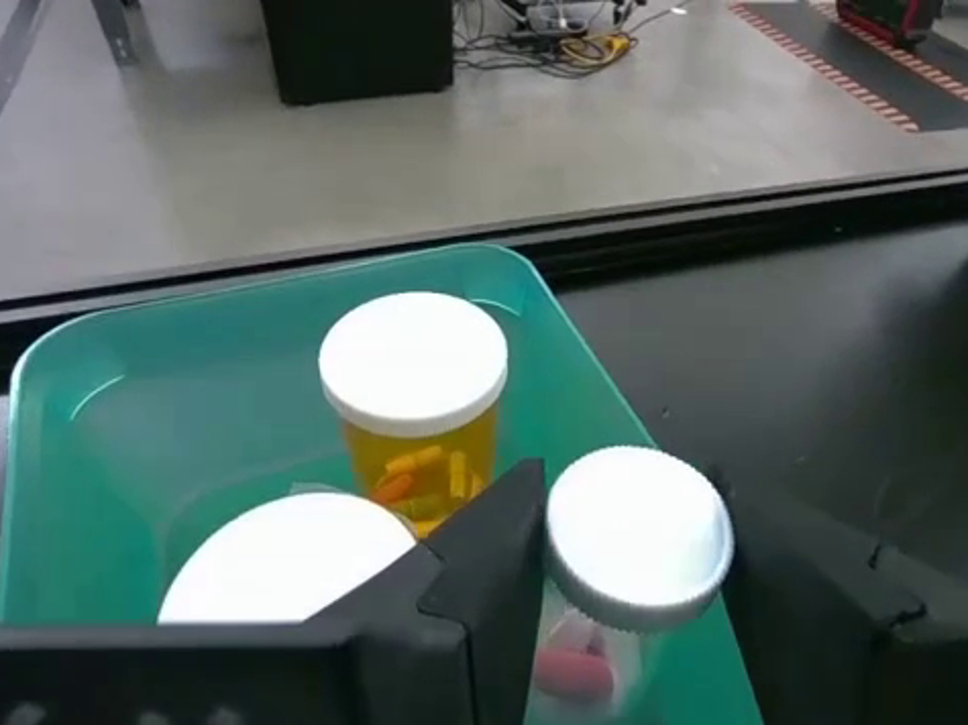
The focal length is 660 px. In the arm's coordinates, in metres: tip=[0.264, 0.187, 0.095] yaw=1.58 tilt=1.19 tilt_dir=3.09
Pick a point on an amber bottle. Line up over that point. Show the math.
Amber bottle: at (414, 404)
Where the gripper would land: (631, 487)
Error right in the image ≈ -0.042 m
Error up in the image ≈ 0.037 m
Image right, in the arm's axes = (cos(yaw), sin(yaw)) = (cos(1.58), sin(1.58)) = (-0.009, 1.000)
Image up, in the arm's axes = (-sin(yaw), cos(yaw)) = (-1.000, -0.009)
Move = error right × image right + error up × image up = -0.042 × (-0.009, 1.000) + 0.037 × (-1.000, -0.009) = (-0.037, -0.042) m
Target = tip + move = (0.264, 0.187) + (-0.037, -0.042) = (0.227, 0.145) m
Length of the move = √((-0.037)² + (-0.042)²) = 0.056 m
Already lined up (within 0.02 m)? 0.056 ≥ 0.02, so no
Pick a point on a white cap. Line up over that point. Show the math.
White cap: at (638, 534)
Where the gripper would land: (631, 487)
Error right in the image ≈ -0.002 m
Error up in the image ≈ -0.017 m
Image right, in the arm's axes = (cos(yaw), sin(yaw)) = (cos(1.58), sin(1.58)) = (-0.009, 1.000)
Image up, in the arm's axes = (-sin(yaw), cos(yaw)) = (-1.000, -0.009)
Move = error right × image right + error up × image up = -0.002 × (-0.009, 1.000) + (-0.017) × (-1.000, -0.009) = (0.017, -0.002) m
Target = tip + move = (0.264, 0.187) + (0.017, -0.002) = (0.281, 0.185) m
Length of the move = √(0.017² + (-0.002)²) = 0.017 m
Already lined up (within 0.02 m)? 0.017 < 0.02, so yes
